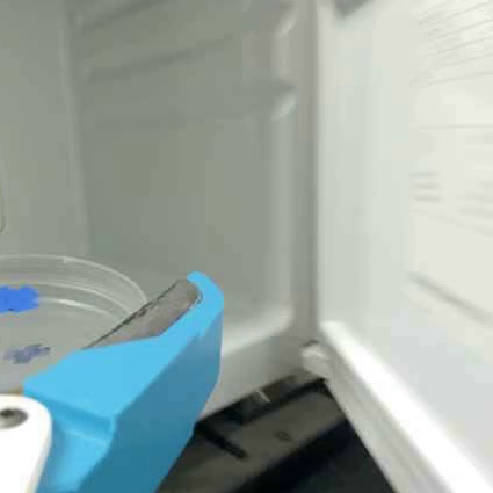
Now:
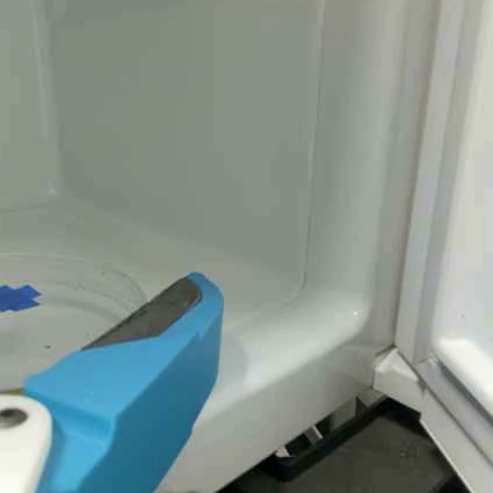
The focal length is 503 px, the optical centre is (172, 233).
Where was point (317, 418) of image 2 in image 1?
[262, 386]
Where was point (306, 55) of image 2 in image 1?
[243, 159]
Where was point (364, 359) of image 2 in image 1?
[293, 348]
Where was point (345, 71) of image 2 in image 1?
[264, 169]
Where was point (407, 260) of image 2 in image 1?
[312, 281]
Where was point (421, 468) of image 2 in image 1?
[329, 413]
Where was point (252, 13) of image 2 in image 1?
[211, 133]
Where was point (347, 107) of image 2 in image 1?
[268, 190]
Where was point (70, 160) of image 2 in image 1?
[94, 227]
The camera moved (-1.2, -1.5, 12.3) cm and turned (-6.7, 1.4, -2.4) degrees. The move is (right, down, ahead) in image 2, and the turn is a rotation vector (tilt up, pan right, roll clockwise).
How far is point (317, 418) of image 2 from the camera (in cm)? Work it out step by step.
Same point in image 1: (262, 386)
Lens distortion: small
With the camera's turn undone = (262, 386) rotated by (6.7, -1.4, 2.4) degrees = (242, 326)
Disparity in y = 326 - 418 = -92 px
Pixels from centre = 326 - 233 = 93 px
Depth = (focal length × move down - pixels from centre × move ahead) / disparity = (503 × (-1.5) - 93 × 12.3) / (-92) = (-754.5 - 1143.9) / (-92) = -1898.4 / (-92) = 20.6 cm
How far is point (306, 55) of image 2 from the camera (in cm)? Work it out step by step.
Same point in image 1: (243, 159)
Lens distortion: small
With the camera's turn undone = (243, 159) rotated by (6.7, -1.4, 2.4) degrees = (236, 101)
Disparity in x = 236 - 306 = -70 px
Pixels from centre = 236 - 172 = 64 px
Depth = (focal length × move right - pixels from centre × move ahead) / disparity = (503 × (-1.2) - 64 × 12.3) / (-70) = (-603.6 - 787.2) / (-70) = -1390.8 / (-70) = 19.9 cm
